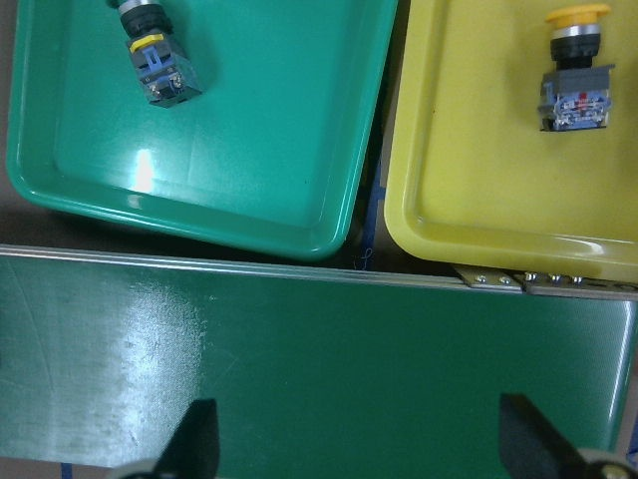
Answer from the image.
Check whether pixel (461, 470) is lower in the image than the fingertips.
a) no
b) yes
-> b
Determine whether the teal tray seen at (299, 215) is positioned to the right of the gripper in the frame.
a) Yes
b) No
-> b
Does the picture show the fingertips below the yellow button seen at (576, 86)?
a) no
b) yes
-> b
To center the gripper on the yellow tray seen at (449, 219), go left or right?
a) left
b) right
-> b
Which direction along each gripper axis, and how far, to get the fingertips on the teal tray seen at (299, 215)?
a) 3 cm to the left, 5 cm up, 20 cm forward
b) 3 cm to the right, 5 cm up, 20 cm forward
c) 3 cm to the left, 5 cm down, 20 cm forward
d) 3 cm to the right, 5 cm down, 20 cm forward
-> a
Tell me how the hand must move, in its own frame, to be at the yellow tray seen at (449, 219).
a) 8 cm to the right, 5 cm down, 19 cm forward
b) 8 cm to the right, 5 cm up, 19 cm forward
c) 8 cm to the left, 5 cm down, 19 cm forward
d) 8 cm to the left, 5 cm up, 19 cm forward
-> b
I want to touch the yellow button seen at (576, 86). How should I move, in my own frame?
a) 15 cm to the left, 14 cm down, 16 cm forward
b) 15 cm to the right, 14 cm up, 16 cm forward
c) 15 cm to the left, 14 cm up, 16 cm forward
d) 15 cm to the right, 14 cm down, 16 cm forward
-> b
